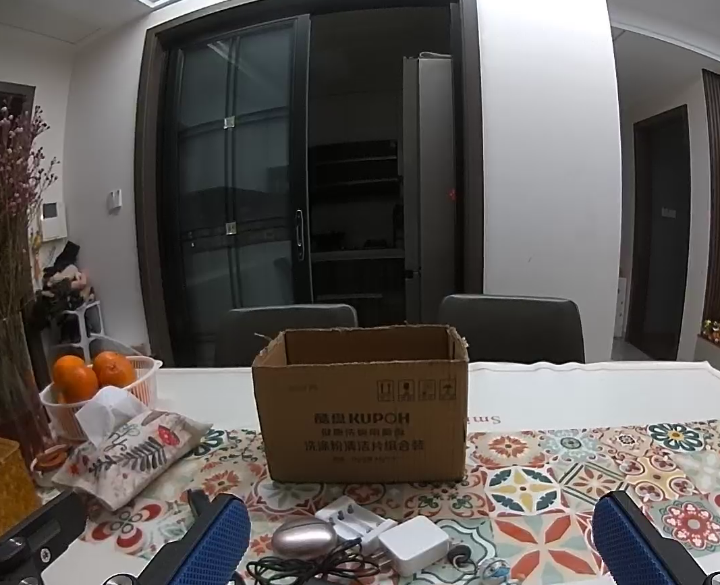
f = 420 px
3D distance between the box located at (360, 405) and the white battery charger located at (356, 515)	11.6 centimeters
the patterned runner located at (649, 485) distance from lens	36.1 centimeters
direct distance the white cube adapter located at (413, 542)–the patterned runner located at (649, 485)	30.0 centimeters
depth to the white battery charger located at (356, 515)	37.8 centimeters
